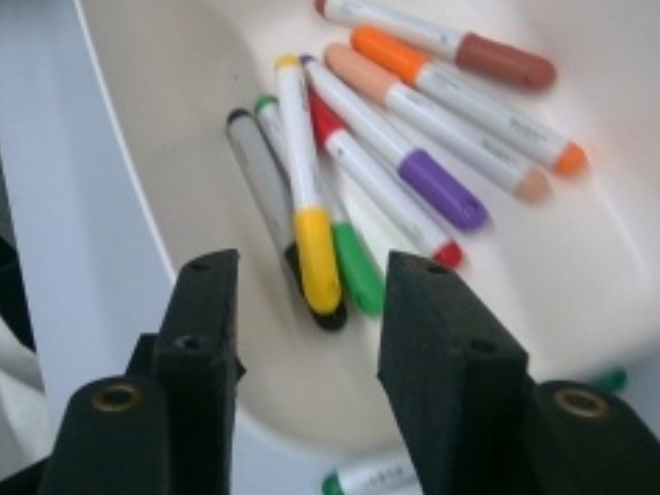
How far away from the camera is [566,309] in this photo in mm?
280

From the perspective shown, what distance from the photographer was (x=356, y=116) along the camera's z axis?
0.312m

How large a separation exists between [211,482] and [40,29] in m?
0.407

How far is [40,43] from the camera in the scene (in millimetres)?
391

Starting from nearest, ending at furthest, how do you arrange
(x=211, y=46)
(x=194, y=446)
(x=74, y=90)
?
(x=194, y=446), (x=211, y=46), (x=74, y=90)

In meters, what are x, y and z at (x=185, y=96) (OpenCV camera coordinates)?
(-0.070, -0.073, 0.290)

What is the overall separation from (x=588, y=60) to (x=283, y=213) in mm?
155

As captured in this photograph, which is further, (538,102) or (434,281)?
(538,102)

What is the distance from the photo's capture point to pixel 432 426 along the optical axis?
0.085 meters

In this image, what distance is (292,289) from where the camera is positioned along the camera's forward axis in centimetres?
28.5

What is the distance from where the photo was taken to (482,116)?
0.301 m

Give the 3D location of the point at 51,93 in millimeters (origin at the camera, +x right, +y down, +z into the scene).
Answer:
(-181, -100, 376)

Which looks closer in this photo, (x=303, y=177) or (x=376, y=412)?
(x=376, y=412)

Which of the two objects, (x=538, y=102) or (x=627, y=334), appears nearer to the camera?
(x=627, y=334)

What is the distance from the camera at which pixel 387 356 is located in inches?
4.50

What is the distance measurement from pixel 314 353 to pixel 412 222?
0.251ft

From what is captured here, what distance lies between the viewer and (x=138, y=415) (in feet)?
0.214

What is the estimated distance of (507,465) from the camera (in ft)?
0.266

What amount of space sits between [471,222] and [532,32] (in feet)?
0.346

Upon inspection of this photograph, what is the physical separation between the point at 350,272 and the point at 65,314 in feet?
0.543

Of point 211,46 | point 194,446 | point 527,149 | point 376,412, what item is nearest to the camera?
point 194,446

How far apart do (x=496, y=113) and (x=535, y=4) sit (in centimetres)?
6.1

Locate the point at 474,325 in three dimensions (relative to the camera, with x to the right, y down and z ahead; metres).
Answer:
(0.019, 0.011, 0.084)
